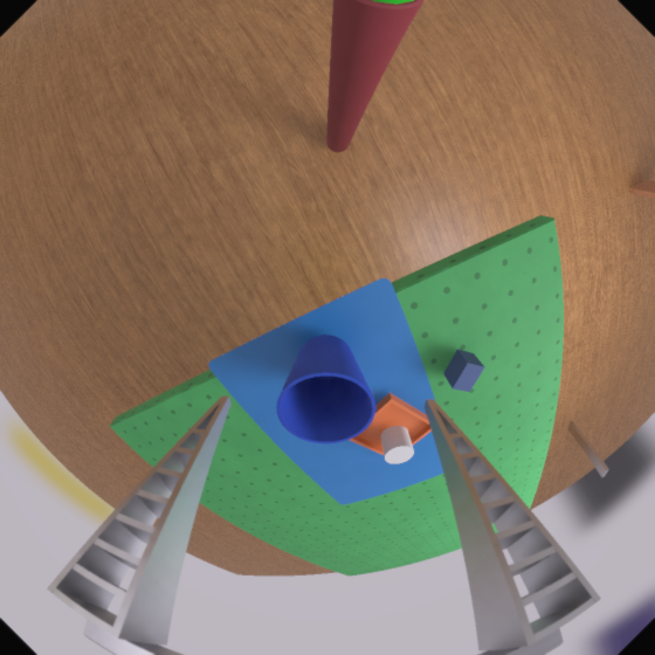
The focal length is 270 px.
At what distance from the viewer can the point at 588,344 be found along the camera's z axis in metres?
1.336

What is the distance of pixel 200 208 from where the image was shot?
0.990m

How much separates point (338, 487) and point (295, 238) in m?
0.925

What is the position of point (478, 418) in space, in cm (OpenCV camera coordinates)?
(22.8, 13.6, 35.0)

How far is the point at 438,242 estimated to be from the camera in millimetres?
1072

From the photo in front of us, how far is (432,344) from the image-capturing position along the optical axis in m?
0.290

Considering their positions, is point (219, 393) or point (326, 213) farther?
point (326, 213)

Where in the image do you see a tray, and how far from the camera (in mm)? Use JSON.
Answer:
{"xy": [391, 418], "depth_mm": 335}

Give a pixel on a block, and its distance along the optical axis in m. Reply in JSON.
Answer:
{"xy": [463, 371], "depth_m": 0.272}

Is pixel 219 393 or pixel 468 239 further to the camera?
pixel 468 239

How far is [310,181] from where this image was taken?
3.158 feet

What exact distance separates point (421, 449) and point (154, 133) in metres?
1.450

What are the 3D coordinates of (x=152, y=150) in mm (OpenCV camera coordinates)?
(-774, -784, 847)

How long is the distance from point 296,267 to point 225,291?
347 mm

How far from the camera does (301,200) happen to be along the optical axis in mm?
996

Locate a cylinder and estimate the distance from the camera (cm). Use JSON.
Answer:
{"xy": [397, 445], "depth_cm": 31.2}

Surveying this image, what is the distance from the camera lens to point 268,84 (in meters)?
0.762

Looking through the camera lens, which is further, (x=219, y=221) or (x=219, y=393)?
(x=219, y=221)

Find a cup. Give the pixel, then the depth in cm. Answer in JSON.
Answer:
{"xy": [325, 395], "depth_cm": 28.3}

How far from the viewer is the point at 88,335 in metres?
1.251

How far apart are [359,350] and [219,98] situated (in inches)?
46.46
